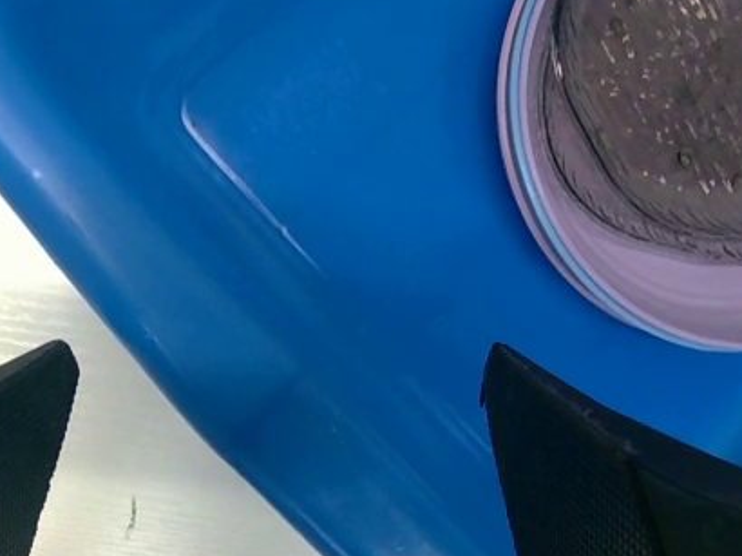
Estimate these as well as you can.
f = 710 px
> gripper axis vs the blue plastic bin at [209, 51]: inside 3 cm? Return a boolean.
False
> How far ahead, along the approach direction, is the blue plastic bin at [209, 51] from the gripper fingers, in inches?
6.6 in from the fingertips.
